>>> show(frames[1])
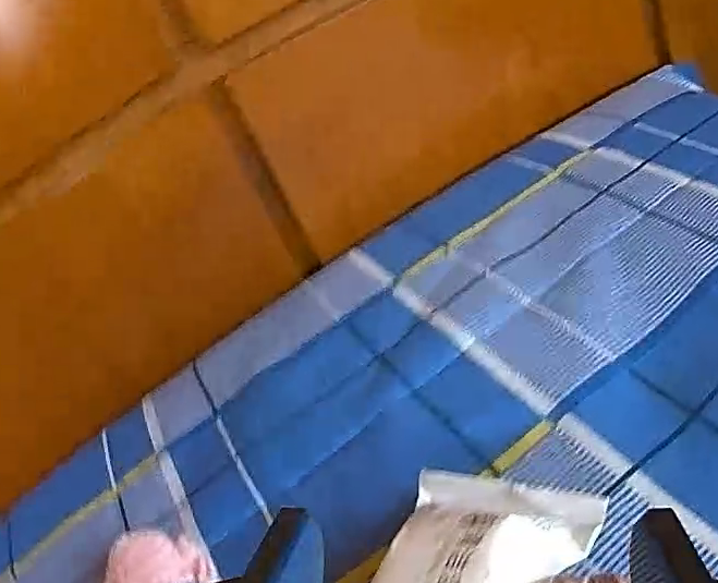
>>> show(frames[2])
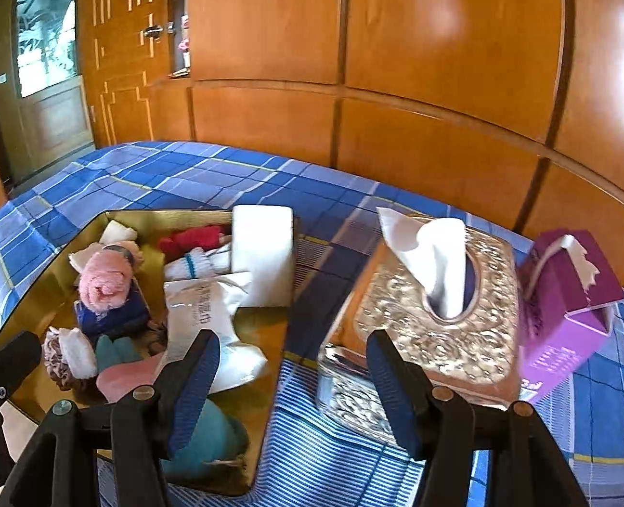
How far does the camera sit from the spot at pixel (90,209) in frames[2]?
42.1 cm
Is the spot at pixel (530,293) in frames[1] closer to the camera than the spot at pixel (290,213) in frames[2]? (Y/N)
N
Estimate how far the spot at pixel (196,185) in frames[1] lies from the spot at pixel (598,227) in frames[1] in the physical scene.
25.7 cm
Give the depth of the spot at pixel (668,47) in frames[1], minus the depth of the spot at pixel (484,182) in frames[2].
11.1 cm
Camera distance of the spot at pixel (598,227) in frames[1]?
37.7 cm
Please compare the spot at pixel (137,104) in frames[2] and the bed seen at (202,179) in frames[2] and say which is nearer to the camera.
the bed seen at (202,179) in frames[2]
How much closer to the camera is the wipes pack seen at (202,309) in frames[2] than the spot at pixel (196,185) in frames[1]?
22.8 cm
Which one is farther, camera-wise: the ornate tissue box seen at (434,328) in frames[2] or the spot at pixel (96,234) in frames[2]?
the spot at pixel (96,234) in frames[2]
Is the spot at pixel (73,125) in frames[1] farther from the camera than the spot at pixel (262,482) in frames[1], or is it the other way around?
the spot at pixel (73,125) in frames[1]
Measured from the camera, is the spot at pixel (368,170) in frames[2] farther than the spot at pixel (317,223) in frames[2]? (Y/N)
Y
